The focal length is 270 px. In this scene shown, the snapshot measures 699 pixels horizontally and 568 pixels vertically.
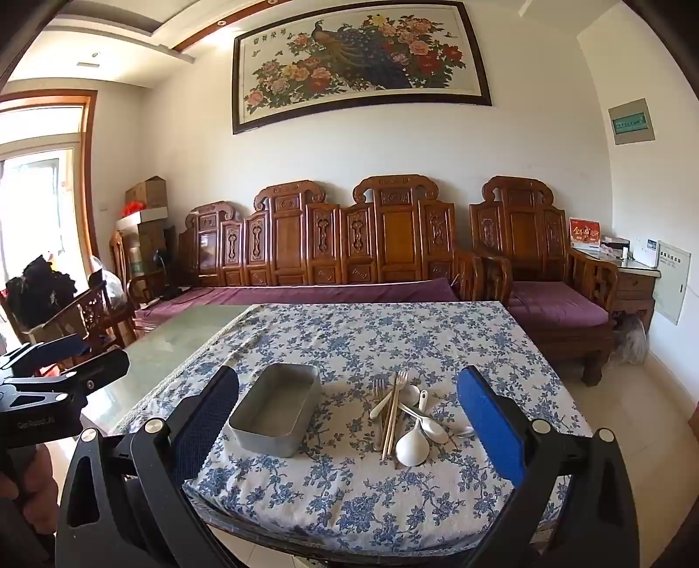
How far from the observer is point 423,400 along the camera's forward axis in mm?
478

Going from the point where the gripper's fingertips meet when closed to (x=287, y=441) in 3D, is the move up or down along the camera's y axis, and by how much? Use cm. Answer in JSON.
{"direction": "down", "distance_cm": 19.4}

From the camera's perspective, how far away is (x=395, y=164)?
1525mm

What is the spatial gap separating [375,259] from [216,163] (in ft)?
4.75

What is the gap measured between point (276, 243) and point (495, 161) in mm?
1545

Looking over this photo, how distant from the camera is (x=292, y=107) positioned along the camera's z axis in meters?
1.49

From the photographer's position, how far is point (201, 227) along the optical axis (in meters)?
1.88

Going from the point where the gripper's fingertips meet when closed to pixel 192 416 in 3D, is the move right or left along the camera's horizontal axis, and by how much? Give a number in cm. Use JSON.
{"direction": "left", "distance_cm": 5.2}

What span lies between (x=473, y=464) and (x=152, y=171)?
9.633 ft

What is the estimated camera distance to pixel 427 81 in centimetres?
126.1

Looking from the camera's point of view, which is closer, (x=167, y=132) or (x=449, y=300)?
(x=449, y=300)

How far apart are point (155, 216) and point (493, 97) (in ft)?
8.77

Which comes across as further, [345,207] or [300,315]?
[345,207]

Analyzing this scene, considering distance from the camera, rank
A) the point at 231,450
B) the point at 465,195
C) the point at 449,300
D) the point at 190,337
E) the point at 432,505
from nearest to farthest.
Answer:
the point at 432,505 < the point at 231,450 < the point at 190,337 < the point at 449,300 < the point at 465,195

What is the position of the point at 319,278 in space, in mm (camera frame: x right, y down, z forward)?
(-179, -107, 1700)

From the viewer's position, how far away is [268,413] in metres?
0.48

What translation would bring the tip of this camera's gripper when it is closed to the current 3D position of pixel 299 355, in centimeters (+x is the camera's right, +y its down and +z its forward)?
(-12.9, 12.5, 56.6)

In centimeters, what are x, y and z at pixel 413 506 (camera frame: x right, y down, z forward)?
(9.0, 29.0, 27.8)

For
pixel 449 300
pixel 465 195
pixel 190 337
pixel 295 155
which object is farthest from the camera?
pixel 295 155

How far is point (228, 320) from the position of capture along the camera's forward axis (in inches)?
37.87

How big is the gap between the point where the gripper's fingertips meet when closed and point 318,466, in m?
0.34

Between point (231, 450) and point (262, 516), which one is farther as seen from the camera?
point (231, 450)

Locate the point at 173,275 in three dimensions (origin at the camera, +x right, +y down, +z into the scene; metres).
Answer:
(-1.417, -0.155, 1.860)

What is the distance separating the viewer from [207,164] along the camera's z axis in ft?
5.76

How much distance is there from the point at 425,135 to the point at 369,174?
1.466 ft

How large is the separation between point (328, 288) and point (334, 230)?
0.37 meters

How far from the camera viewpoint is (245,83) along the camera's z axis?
1459 millimetres
